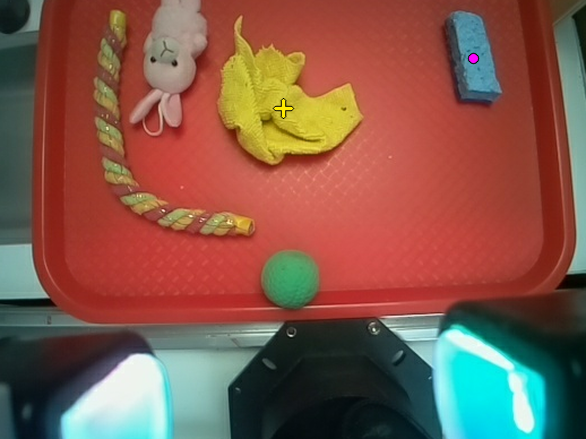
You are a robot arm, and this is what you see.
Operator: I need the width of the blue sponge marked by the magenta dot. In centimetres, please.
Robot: It measures about 3.2 cm.
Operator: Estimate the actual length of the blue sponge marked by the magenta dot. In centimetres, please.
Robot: 7.3 cm or so.
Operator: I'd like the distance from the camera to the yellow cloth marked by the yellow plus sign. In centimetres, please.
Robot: It's about 26.2 cm away.
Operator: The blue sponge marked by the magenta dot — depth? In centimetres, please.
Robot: I'd say 28.3 cm.
